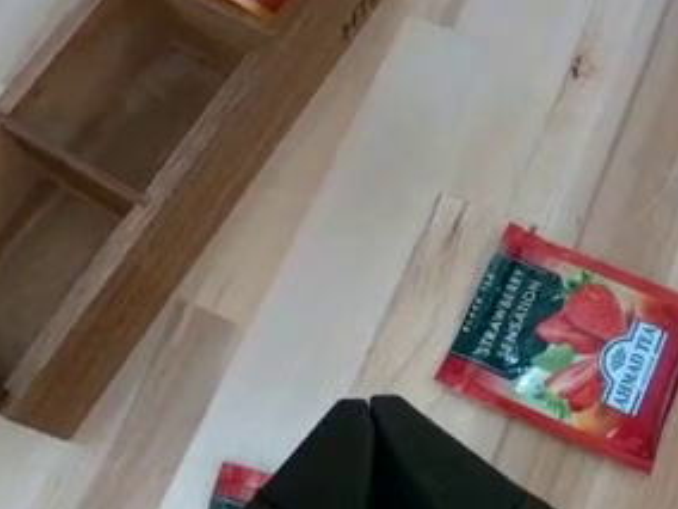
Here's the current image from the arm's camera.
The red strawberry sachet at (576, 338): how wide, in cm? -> About 7.4 cm
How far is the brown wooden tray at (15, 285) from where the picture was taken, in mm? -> About 302 mm
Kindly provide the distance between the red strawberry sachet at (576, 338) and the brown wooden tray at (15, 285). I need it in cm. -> About 21.1 cm
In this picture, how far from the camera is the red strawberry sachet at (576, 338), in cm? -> About 26.9 cm
